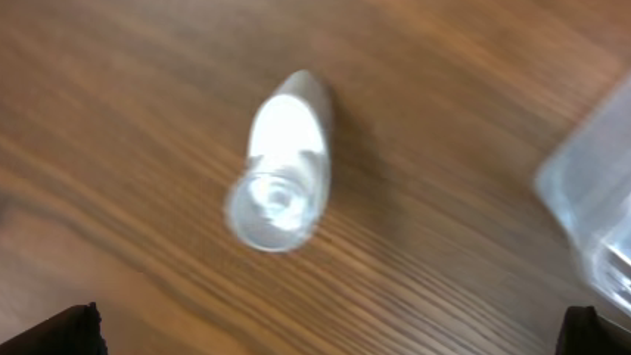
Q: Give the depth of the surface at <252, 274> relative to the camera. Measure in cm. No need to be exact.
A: 33 cm
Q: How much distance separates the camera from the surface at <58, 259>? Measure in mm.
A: 345 mm
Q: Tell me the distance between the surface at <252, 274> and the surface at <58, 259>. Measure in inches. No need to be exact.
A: 6 in
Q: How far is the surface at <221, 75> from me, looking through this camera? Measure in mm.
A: 290 mm
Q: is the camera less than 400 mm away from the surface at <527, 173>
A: yes
